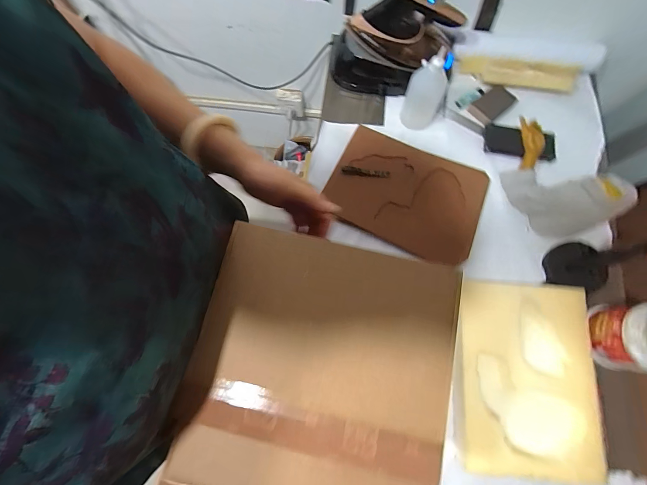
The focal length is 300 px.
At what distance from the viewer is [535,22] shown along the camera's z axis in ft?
2.48

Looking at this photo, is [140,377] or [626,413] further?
[626,413]

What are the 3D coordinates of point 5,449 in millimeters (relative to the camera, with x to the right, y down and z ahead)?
(-157, 103, 147)

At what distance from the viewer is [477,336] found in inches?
23.57

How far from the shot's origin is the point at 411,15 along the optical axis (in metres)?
0.62

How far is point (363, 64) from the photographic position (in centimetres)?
72.3

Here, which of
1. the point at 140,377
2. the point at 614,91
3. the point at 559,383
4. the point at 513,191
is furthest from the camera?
the point at 614,91

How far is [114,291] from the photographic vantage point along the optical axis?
0.18 m

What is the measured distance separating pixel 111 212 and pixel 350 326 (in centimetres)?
22.1

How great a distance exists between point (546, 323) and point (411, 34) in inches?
26.01

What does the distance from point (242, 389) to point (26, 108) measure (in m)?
0.26

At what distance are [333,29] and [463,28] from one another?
0.32m

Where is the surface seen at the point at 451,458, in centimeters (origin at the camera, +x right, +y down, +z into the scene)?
(24.2, 40.7, 56.0)

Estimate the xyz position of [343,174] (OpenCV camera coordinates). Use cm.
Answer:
(4.6, -15.9, 70.0)

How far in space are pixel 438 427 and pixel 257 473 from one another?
0.555ft

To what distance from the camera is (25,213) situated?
15.0cm

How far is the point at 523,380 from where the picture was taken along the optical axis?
56.4 centimetres

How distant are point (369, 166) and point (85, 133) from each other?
0.61 m

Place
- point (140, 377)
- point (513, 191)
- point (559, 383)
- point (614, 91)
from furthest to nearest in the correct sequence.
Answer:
point (614, 91) → point (513, 191) → point (559, 383) → point (140, 377)

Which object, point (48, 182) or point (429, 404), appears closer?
point (48, 182)

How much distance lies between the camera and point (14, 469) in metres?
0.15

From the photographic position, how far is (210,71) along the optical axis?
1000mm

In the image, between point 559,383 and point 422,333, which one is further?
point 559,383
